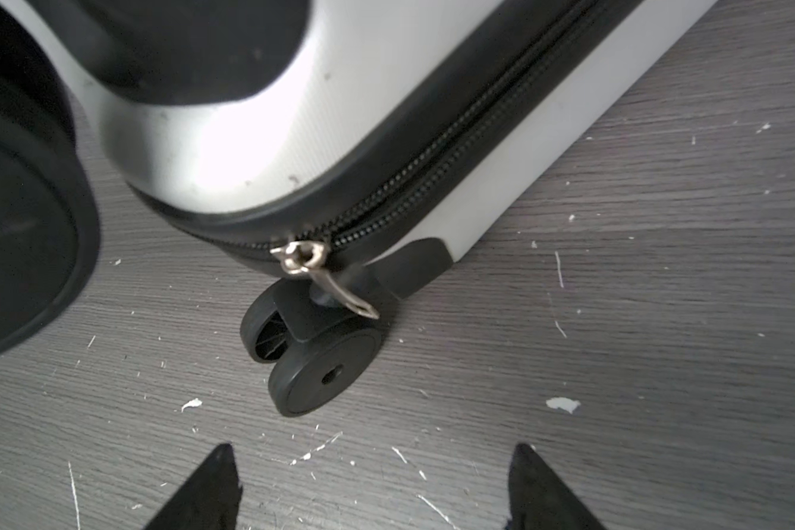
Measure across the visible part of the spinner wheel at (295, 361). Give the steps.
Real size ≈ 4.5 cm
Opposite edges: (274, 403), (325, 307)
Size in pixels = √((325 - 274)² + (403 - 307)²) = 109 px
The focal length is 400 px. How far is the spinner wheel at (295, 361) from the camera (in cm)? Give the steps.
Depth = focal length · real size / size in pixels = 400 · 4.5 / 109 = 16.5 cm
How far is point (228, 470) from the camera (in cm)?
8.2
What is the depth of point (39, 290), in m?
0.07
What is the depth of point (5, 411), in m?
0.31
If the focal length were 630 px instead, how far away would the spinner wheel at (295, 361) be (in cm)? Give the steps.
Depth = focal length · real size / size in pixels = 630 · 4.5 / 109 = 26.0 cm
